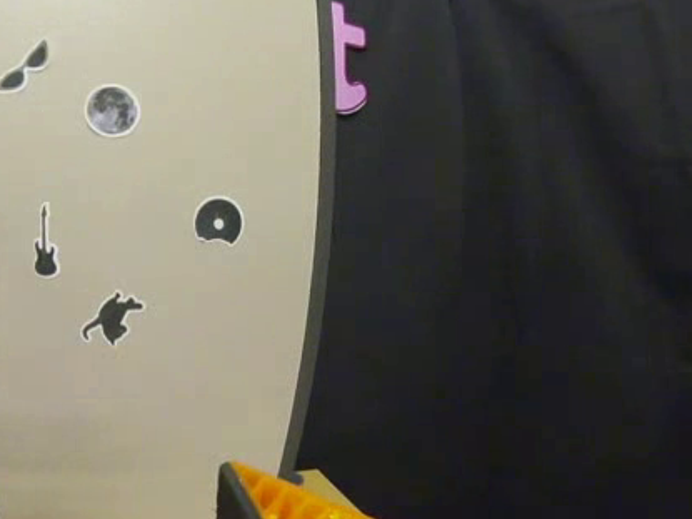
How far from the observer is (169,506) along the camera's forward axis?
0.366 m

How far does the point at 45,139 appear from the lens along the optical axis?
0.291 m

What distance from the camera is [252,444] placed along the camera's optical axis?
1.309ft

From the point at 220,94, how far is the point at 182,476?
1.048ft

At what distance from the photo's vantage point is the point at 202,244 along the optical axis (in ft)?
1.174

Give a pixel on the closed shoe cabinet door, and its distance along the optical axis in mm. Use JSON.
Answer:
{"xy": [114, 292], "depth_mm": 327}

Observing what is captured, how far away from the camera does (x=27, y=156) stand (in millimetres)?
286

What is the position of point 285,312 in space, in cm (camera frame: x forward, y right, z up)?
(40.1, -4.3, -4.4)

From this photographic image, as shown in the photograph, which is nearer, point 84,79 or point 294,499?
point 294,499

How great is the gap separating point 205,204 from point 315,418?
669 mm

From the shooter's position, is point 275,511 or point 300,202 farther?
point 300,202

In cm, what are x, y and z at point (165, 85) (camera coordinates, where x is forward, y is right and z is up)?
(33.2, -11.2, 13.3)

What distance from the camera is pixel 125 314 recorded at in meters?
0.332

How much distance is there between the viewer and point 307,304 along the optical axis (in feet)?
1.349

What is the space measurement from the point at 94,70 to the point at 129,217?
0.114 metres

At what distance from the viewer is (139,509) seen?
13.88 inches

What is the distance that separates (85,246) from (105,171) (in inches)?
2.25
